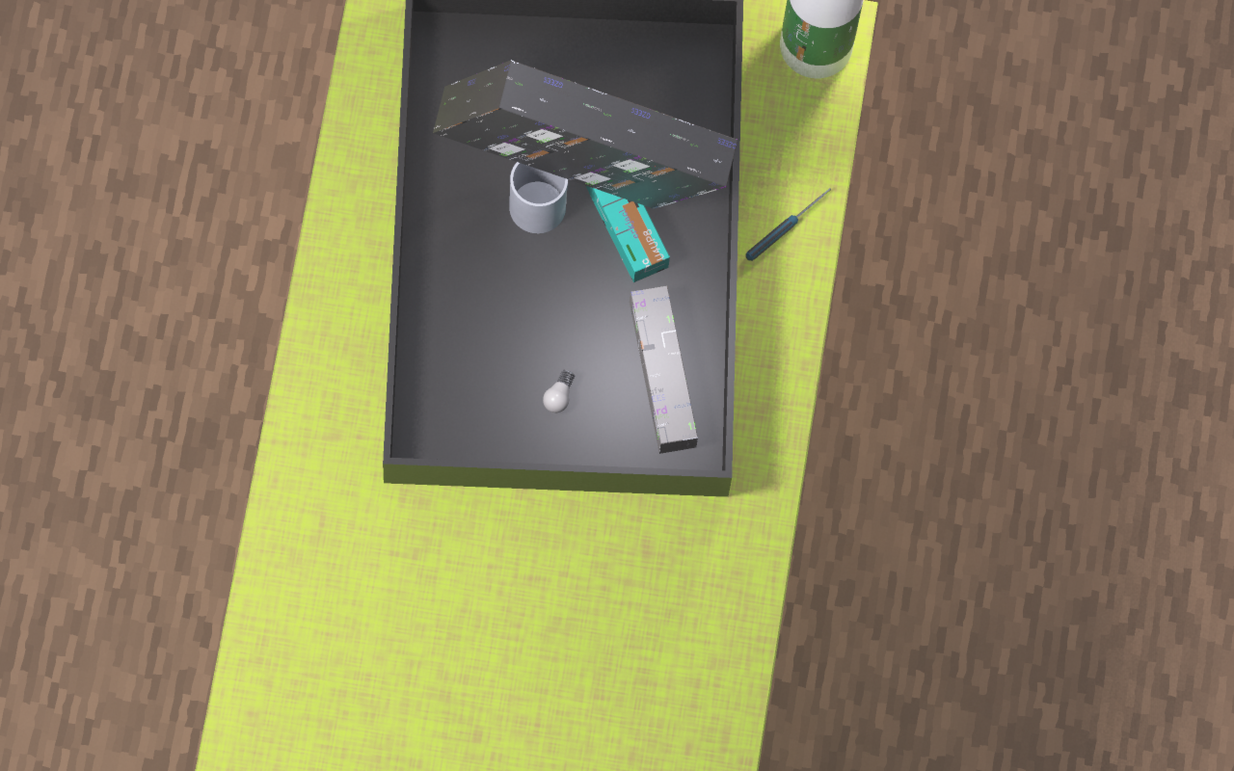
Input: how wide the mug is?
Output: About 0.06 meters
